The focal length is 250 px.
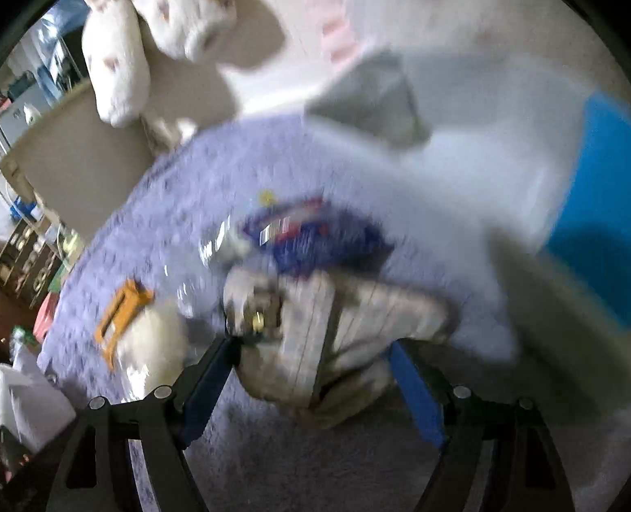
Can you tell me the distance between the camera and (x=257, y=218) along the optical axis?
0.179m

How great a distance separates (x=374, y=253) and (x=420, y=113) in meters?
0.137

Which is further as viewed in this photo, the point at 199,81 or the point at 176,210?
the point at 199,81

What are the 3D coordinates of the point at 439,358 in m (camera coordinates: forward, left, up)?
(0.109, -0.063, -0.051)

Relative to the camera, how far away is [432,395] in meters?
0.067

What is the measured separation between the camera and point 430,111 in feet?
0.567

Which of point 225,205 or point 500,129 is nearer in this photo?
point 500,129

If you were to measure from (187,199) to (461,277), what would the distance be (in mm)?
326

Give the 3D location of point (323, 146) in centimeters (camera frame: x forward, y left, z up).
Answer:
(26.3, -1.0, 12.4)

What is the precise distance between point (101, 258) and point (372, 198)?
44.4cm

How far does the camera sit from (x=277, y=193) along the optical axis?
0.236m

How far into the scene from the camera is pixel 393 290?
118 mm

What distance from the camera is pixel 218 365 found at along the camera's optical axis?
90mm

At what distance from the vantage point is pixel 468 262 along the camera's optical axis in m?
0.133

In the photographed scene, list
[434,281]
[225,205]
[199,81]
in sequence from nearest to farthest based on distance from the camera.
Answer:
[434,281] → [225,205] → [199,81]

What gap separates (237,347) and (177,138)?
0.628m

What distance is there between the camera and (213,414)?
12.6 centimetres

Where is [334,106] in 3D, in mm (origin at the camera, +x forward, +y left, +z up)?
(150, -13, 104)

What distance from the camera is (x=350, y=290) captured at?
0.121m

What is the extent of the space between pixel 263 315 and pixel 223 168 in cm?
27.2

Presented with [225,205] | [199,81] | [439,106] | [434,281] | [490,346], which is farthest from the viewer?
[199,81]

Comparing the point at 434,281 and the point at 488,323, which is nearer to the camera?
the point at 488,323

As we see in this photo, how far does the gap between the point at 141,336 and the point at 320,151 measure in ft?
0.806
